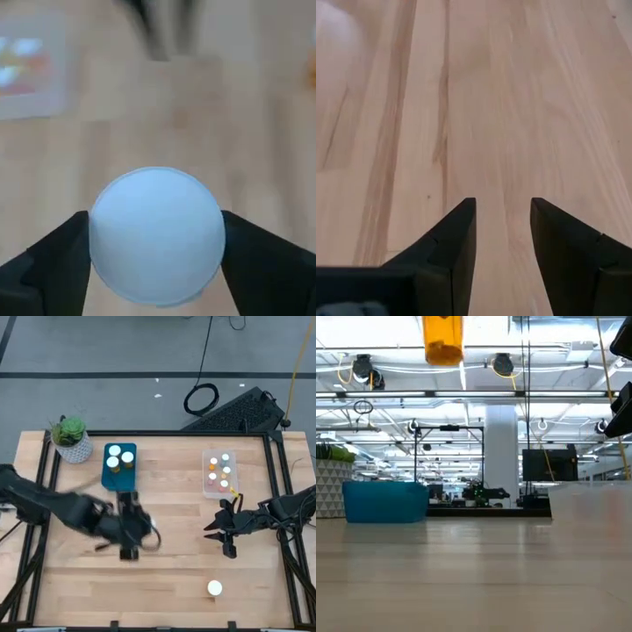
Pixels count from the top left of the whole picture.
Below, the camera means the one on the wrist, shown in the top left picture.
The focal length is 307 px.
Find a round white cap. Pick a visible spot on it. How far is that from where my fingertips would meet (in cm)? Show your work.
Where the fingertips would meet: pixel (157, 227), depth ≈ 11.0 cm
Round white cap: pixel (153, 235), depth ≈ 9.6 cm
Ahead = object depth − fingertip depth = 9.6 − 11.0 = -1.4 cm
Right of the fingertips ≈ -0.2 cm
Down from the fingertips ≈ 0.0 cm
Straight-line distance = √(ahead² + right² + down²) = √((-1.4)² + (-0.2)² + 0.0²) = 1.4 cm
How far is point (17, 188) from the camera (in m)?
0.406
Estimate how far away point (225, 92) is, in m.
0.366
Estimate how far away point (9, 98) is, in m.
0.452
